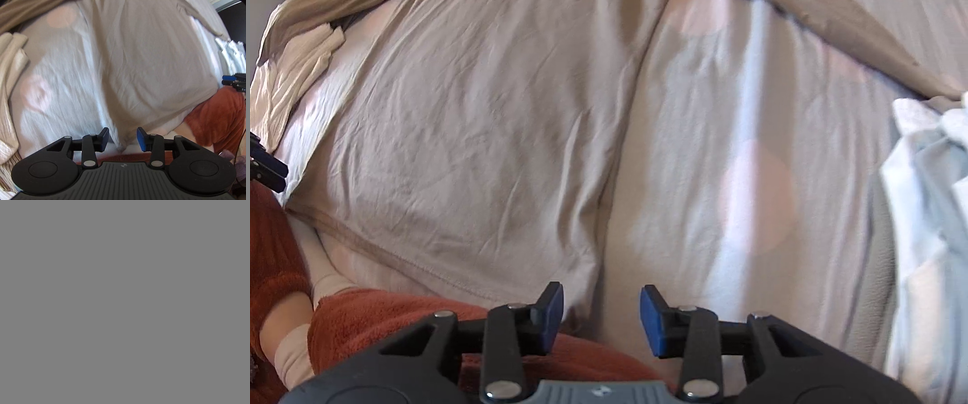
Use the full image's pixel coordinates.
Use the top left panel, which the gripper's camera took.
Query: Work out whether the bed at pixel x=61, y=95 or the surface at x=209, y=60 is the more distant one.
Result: the surface at x=209, y=60
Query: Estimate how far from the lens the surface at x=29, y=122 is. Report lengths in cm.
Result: 15 cm
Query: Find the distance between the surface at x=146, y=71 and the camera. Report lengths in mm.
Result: 227 mm
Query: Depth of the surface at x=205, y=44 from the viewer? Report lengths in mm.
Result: 316 mm
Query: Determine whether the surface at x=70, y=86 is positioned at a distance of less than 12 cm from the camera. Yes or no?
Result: no
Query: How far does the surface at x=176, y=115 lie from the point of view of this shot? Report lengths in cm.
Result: 27 cm
